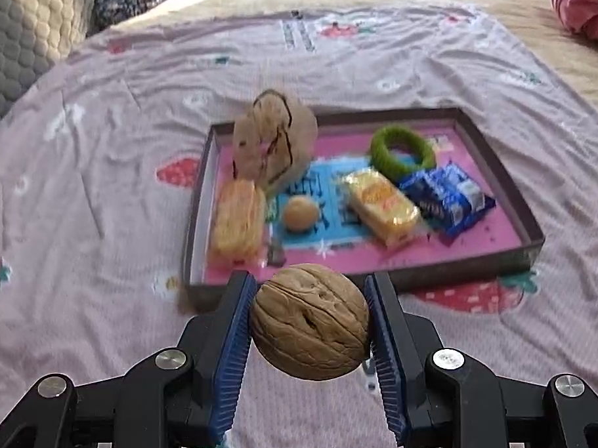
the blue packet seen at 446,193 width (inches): 3
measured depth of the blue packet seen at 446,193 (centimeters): 35
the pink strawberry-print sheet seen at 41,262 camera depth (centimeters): 33
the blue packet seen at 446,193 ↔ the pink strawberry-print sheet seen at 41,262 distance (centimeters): 39
